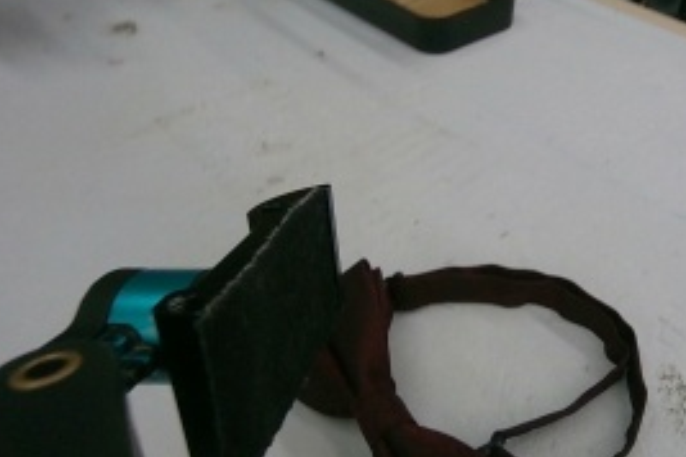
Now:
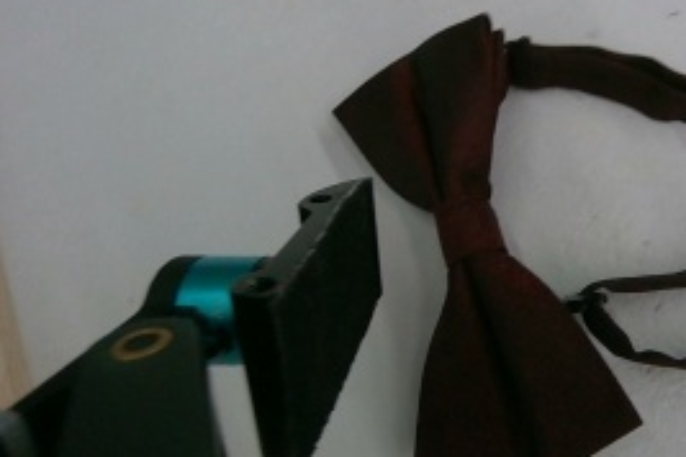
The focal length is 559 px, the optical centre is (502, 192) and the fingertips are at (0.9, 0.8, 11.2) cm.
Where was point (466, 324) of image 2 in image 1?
out of view
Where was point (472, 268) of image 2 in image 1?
[391, 439]
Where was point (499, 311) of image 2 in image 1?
out of view
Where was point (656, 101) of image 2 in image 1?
[506, 293]
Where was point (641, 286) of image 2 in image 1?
[531, 424]
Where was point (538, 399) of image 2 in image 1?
out of view
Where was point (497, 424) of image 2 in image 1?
out of view
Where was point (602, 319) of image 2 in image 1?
out of view
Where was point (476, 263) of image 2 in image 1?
[393, 433]
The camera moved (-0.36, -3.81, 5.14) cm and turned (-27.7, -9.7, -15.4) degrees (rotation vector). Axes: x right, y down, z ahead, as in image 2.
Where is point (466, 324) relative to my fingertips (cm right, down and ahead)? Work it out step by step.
In image 1: out of view, so can't triangulate
Depth ~ 13.6 cm
Right of the camera = (x - centre x) * depth / focal length = (466 - 502) * 13.6 / 559 = -0.9 cm
Down from the camera = (y - centre y) * depth / focal length = (324 - 192) * 13.6 / 559 = 3.2 cm
From the fingertips = (right, down, depth) - fingertips = (-0.9, 3.2, 13.6) - (0.9, 0.8, 11.2) = (-1.8, 2.4, 2.4) cm
Would the fingertips close on that exact spot? no
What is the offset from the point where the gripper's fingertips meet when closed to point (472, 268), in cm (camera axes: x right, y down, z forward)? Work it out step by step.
In image 1: (391, 439)
Lens distortion: small
Corrected for the turn = (391, 439) rotated by (27.7, 9.7, 15.4) degrees = (471, 133)
Parallax in y = 133 - 268 = -135 px
Pixels from centre = 133 - 192 = -59 px
Depth = (focal length * move down - pixels from centre * move ahead) / parallax = (559 * (-3.81) - (-59) * 5.14) / (-135) = (-2129.79 - (-303.26)) / (-135) = -1826.53 / (-135) = 13.5 cm
Right of the camera = (x - centre x) * depth / focal length = (472 - 502) * 13.5 / 559 = -0.7 cm
Down from the camera = (y - centre y) * depth / focal length = (268 - 192) * 13.5 / 559 = 1.8 cm
From the fingertips = (right, down, depth) - fingertips = (-0.7, 1.8, 13.5) - (0.9, 0.8, 11.2) = (-1.6, 1.0, 2.3) cm
Would the fingertips close on that exact spot? no
